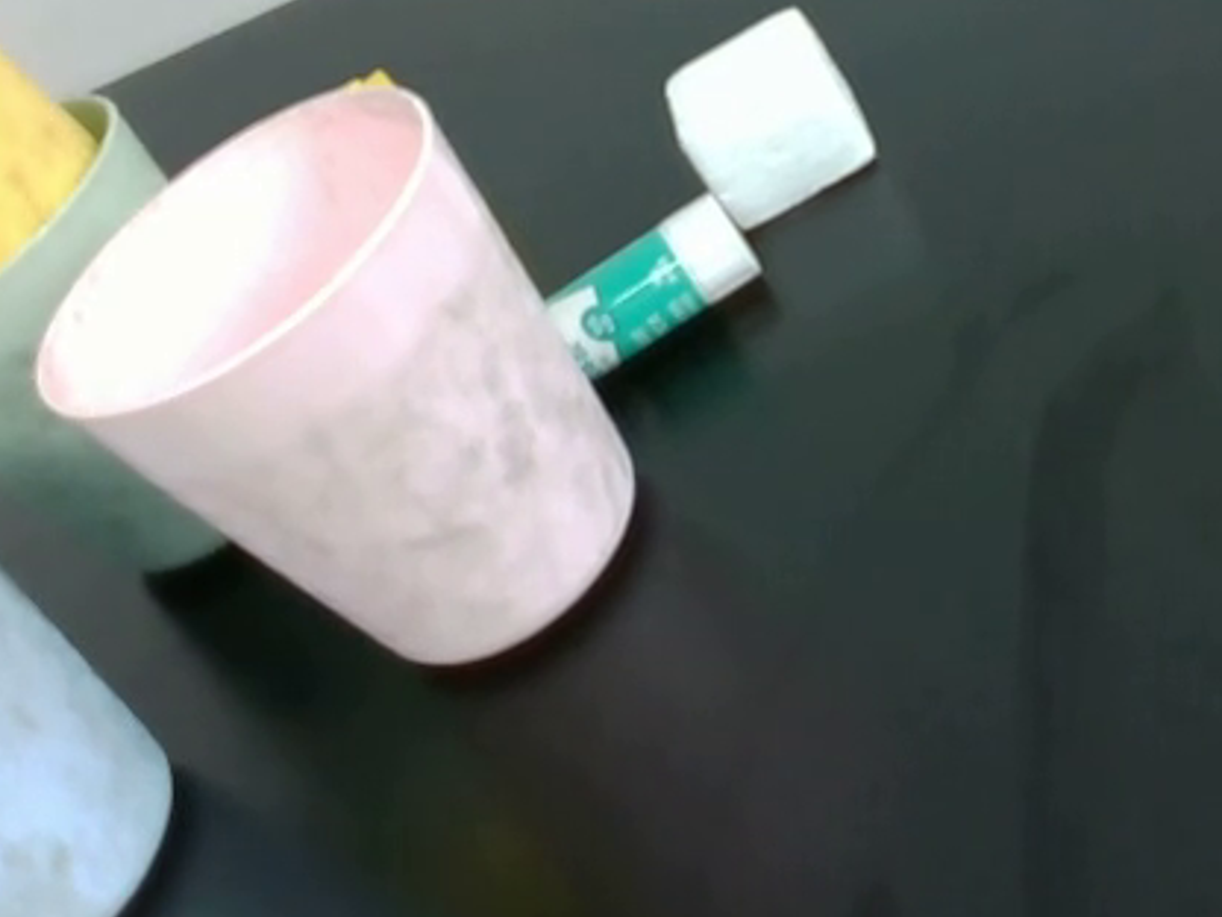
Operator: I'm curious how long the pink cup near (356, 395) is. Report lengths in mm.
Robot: 96 millimetres.
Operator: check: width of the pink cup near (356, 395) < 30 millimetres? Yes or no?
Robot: No.
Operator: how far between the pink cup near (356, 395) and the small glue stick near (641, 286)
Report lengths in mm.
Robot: 86 millimetres.
